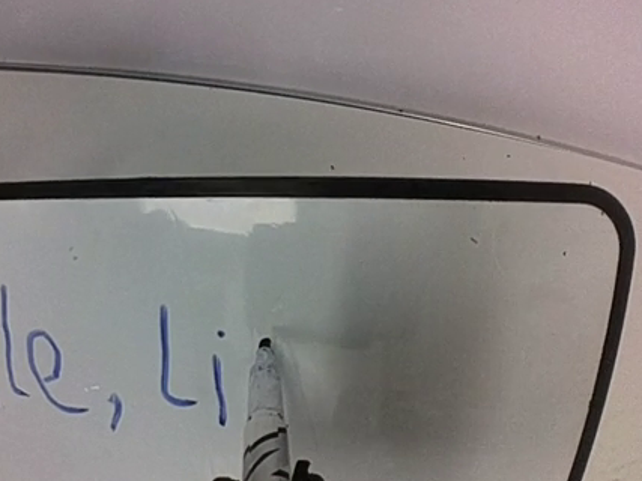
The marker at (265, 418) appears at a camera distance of 11.3 cm.
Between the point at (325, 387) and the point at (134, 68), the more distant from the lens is the point at (134, 68).
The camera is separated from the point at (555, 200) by 13.9 cm.
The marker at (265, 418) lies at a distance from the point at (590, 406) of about 10.9 cm.
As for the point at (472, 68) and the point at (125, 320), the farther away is the point at (472, 68).
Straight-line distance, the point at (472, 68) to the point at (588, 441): 43.1 cm.
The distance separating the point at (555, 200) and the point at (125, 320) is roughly 13.5 cm.
